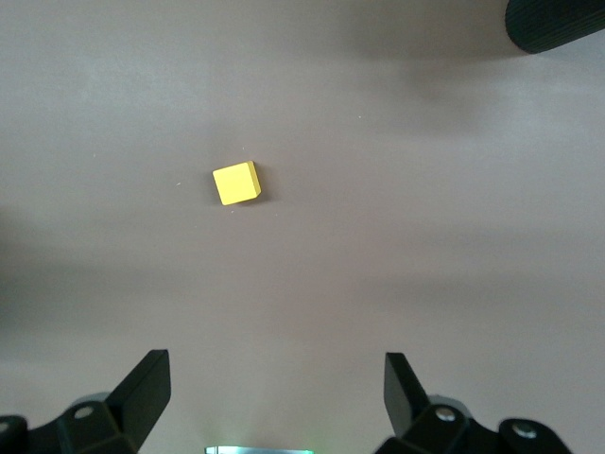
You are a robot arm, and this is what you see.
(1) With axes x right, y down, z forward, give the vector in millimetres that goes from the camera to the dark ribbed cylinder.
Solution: (276, -237, 424)
